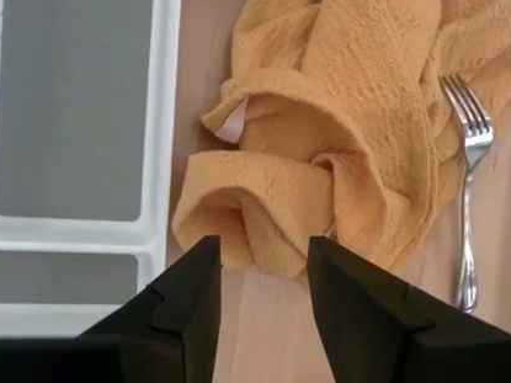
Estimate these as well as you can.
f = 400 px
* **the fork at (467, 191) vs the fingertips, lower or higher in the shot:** Higher.
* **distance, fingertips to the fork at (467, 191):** 28 centimetres.
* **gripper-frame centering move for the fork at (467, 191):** To center the fork at (467, 191) on the tool axis, the gripper moves 18 centimetres right and 6 centimetres down.
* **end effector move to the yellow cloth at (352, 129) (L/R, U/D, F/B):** 6 centimetres right, 1 centimetre up and 12 centimetres forward.
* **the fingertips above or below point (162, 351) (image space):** Above.
